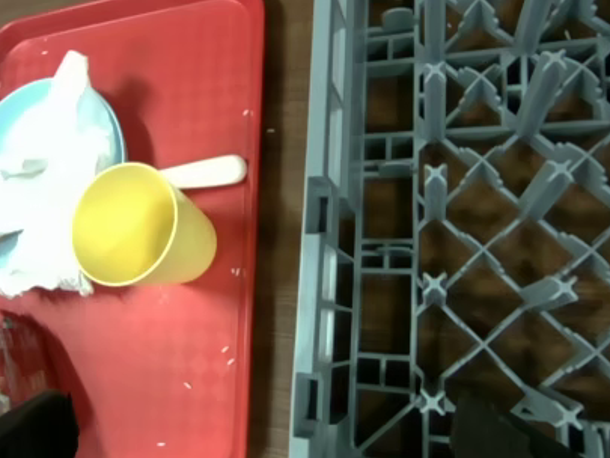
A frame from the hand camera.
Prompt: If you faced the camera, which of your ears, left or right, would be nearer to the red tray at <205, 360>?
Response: right

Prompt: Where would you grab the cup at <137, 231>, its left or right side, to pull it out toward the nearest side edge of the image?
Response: left

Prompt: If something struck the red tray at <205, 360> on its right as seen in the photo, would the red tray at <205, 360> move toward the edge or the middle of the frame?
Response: the edge

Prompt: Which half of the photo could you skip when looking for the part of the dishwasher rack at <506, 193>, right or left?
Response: left

